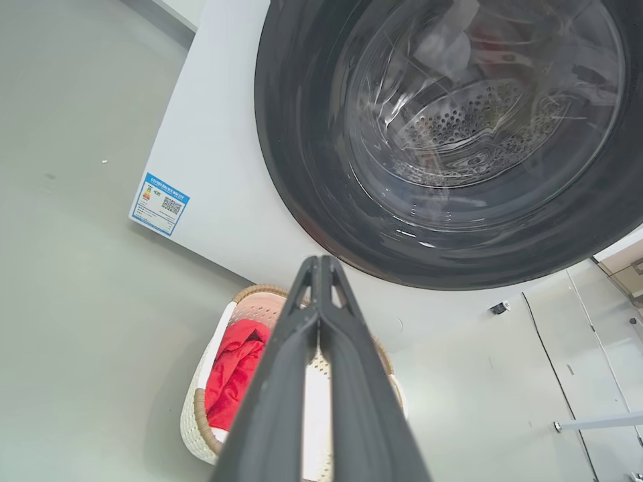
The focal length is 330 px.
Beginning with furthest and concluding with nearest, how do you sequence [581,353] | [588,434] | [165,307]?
[581,353]
[588,434]
[165,307]

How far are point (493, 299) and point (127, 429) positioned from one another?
0.594 metres

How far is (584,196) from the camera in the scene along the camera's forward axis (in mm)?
405

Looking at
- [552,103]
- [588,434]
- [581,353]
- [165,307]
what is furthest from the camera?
[581,353]

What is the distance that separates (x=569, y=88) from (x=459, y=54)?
0.129 m

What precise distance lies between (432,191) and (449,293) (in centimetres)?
19.9

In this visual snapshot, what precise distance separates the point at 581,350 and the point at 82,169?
7.028ft

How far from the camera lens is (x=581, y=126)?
380 mm

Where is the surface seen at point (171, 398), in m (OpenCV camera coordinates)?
(-0.216, 0.227, 0.451)

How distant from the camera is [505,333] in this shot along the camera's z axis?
127.6 cm

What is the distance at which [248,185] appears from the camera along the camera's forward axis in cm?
47.4

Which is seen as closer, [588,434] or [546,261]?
[546,261]

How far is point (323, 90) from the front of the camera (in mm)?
370

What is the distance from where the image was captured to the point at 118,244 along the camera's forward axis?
0.544 metres

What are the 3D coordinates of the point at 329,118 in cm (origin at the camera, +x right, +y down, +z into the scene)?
(1.0, -14.6, 39.5)

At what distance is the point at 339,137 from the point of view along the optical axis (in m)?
0.413

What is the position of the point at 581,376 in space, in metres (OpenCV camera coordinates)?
(1.186, 0.618, 1.433)

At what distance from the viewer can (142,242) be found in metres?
0.573

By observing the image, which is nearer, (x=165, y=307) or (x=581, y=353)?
(x=165, y=307)

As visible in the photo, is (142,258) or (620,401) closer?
(142,258)

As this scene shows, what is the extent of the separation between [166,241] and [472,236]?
52.5cm

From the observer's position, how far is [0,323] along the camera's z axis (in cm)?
38.4

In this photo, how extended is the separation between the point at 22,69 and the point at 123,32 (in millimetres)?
364
